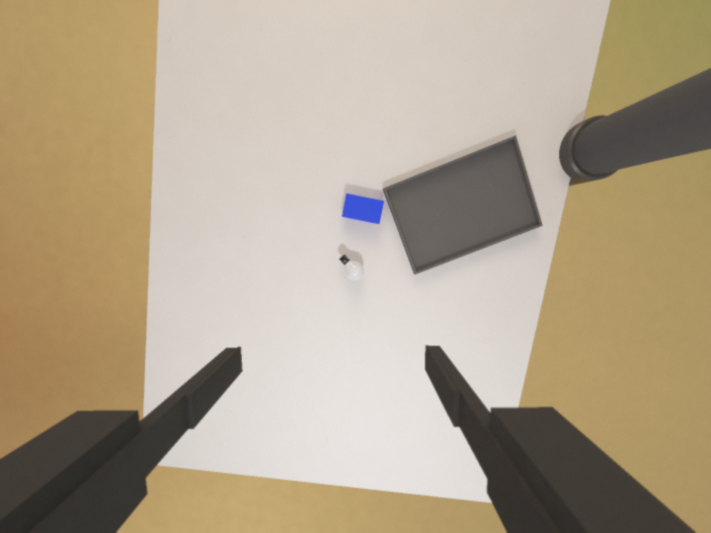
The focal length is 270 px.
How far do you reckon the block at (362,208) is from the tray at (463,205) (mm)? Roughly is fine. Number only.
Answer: 156
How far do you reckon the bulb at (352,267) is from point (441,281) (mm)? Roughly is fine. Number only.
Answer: 149
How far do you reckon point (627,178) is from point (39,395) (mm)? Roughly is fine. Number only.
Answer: 2953
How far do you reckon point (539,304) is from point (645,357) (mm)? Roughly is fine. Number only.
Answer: 1464
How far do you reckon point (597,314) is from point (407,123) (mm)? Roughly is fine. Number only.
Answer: 1458
